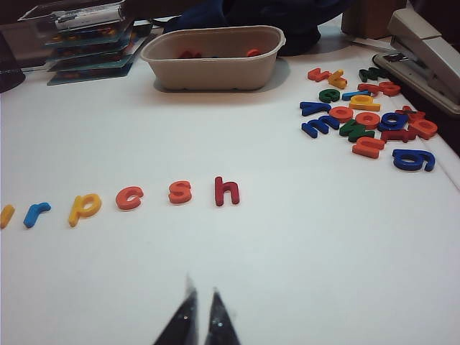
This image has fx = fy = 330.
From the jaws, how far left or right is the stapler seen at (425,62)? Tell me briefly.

About 211 millimeters to the right, I think.

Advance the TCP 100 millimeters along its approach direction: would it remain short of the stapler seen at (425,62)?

Yes

